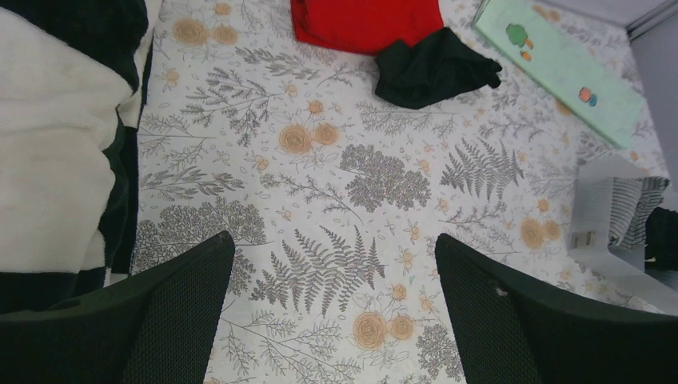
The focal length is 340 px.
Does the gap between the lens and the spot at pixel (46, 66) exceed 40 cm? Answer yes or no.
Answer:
no
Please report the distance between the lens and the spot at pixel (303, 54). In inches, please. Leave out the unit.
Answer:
17.9
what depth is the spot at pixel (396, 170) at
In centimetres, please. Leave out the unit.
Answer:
45.2
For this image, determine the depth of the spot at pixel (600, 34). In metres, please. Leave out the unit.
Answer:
0.711
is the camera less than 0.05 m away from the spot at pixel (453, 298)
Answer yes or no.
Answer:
no
